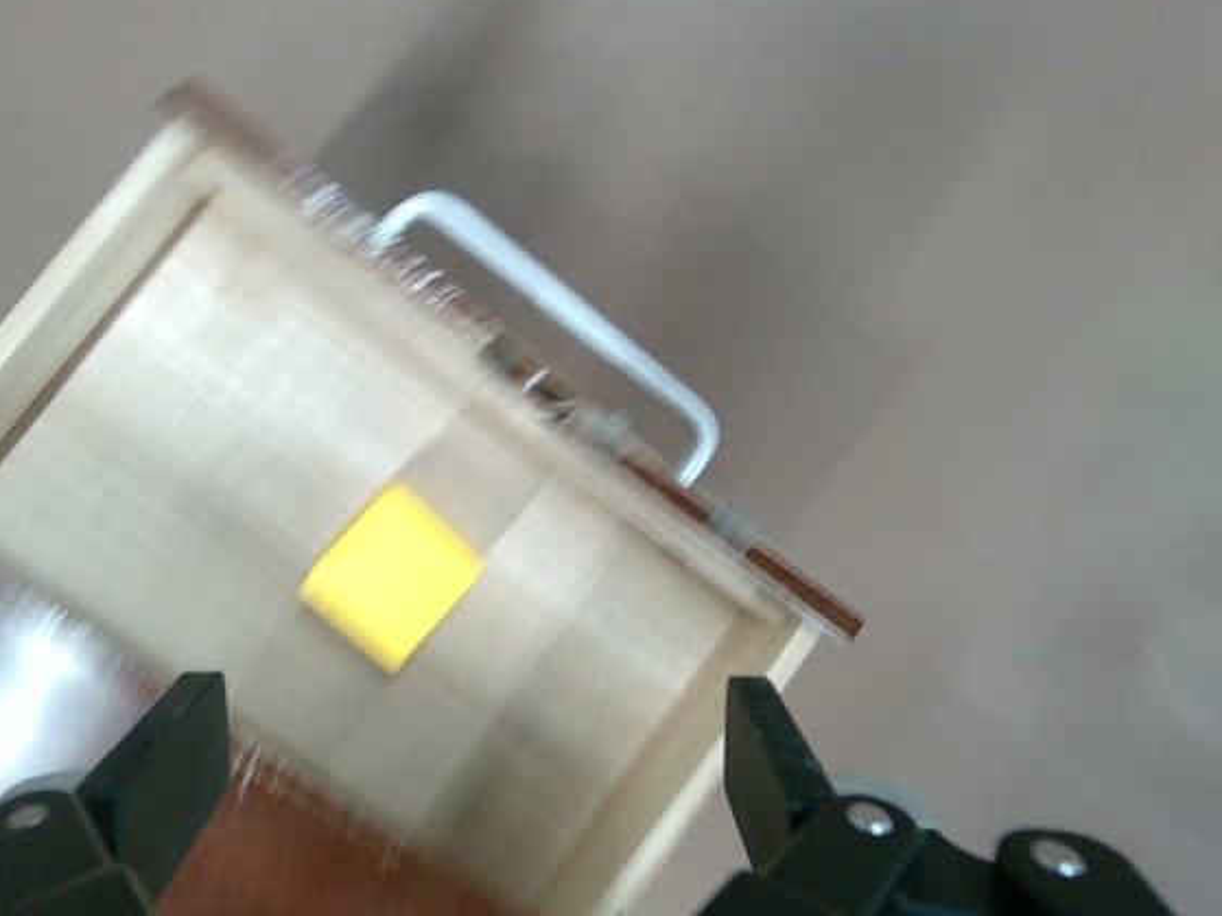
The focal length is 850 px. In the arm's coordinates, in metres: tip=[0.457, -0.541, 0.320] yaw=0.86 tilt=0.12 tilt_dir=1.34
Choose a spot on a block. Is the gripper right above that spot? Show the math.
Block: at (392, 573)
Where the gripper would land: (456, 549)
Gap right in the image ≈ -0.025 m
Gap up in the image ≈ -0.008 m
Image right, in the arm's axes = (cos(yaw), sin(yaw)) = (cos(0.86), sin(0.86)) = (0.652, 0.758)
Image up, in the arm's axes = (-sin(yaw), cos(yaw)) = (-0.758, 0.652)
Move = gap right × image right + gap up × image up = -0.025 × (0.652, 0.758) + (-0.008) × (-0.758, 0.652) = (-0.010, -0.024) m
Target = tip + move = (0.457, -0.541) + (-0.010, -0.024) = (0.447, -0.565) m
Length of the move = √((-0.010)² + (-0.024)²) = 0.026 m
Lined up (within 0.02 m)? 0.026 ≥ 0.02, so no
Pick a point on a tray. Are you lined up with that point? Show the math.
Tray: at (149, 458)
Where the gripper would land: (456, 549)
Gap right in the image ≈ -0.118 m
Gap up in the image ≈ 0.037 m
Image right, in the arm's axes = (cos(yaw), sin(yaw)) = (cos(0.86), sin(0.86)) = (0.652, 0.758)
Image up, in the arm's axes = (-sin(yaw), cos(yaw)) = (-0.758, 0.652)
Move = gap right × image right + gap up × image up = -0.118 × (0.652, 0.758) + 0.037 × (-0.758, 0.652) = (-0.105, -0.065) m
Target = tip + move = (0.457, -0.541) + (-0.105, -0.065) = (0.352, -0.606) m
Length of the move = √((-0.105)² + (-0.065)²) = 0.123 m
Lined up (within 0.02 m)? 0.123 ≥ 0.02, so no
